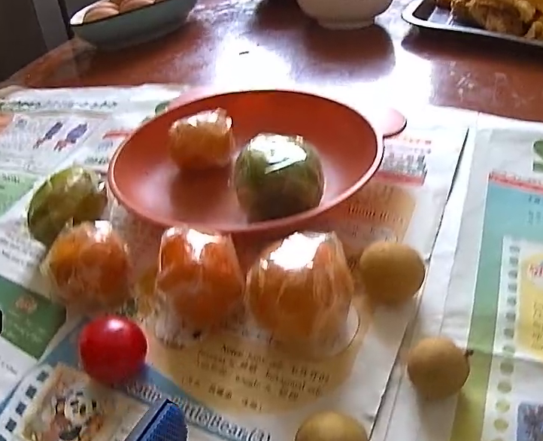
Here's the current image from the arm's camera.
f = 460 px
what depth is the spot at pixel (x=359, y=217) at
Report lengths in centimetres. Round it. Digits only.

23

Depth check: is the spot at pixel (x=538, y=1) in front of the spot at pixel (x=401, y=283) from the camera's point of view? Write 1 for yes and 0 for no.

0

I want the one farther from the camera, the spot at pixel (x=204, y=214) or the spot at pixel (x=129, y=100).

spot at pixel (x=129, y=100)

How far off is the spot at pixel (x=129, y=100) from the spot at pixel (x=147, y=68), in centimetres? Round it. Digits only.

10

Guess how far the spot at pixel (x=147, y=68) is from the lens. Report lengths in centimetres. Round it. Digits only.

46

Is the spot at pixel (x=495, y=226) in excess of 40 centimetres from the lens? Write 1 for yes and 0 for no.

0

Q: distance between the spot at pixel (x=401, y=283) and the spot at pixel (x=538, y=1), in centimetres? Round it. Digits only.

39

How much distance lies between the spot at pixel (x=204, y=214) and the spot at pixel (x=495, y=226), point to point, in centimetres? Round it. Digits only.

15

